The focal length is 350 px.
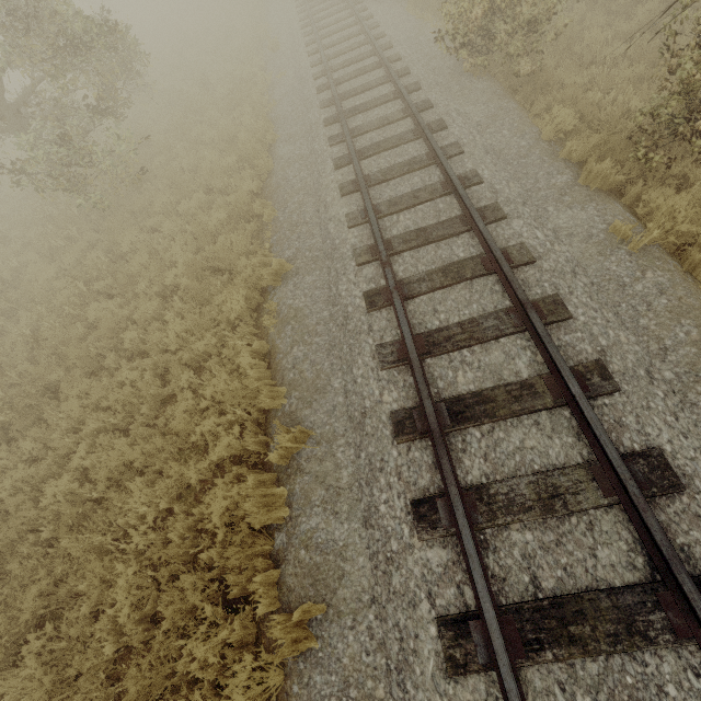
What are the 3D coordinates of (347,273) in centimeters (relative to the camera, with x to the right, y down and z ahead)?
(-5, -131, 595)

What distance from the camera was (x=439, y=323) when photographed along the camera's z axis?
4.91 meters

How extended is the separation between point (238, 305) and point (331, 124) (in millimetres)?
5636

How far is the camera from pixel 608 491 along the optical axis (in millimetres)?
3340

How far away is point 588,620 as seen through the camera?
9.62 feet

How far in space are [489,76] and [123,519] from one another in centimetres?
1188

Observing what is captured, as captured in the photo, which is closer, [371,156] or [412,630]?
[412,630]

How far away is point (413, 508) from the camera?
3.74 m

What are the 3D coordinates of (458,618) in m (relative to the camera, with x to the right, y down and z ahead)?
(0.98, 2.43, 3.17)

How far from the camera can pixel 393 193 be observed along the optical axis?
22.0 feet

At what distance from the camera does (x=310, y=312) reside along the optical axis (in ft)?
19.4

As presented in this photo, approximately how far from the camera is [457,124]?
7336 millimetres

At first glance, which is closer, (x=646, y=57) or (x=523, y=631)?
(x=523, y=631)

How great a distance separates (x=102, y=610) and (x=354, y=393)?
15.1 ft

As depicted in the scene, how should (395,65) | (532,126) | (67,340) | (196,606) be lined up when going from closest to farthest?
1. (196,606)
2. (532,126)
3. (67,340)
4. (395,65)

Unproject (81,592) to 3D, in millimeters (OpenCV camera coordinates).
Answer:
(-3869, 3475, 5043)

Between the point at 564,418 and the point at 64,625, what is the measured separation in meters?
6.85

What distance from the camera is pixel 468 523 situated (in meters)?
3.39

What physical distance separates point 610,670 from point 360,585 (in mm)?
2161

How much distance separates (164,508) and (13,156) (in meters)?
20.8

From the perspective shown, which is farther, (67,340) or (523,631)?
(67,340)

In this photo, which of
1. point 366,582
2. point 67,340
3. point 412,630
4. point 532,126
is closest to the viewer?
point 412,630

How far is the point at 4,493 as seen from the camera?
5.80m
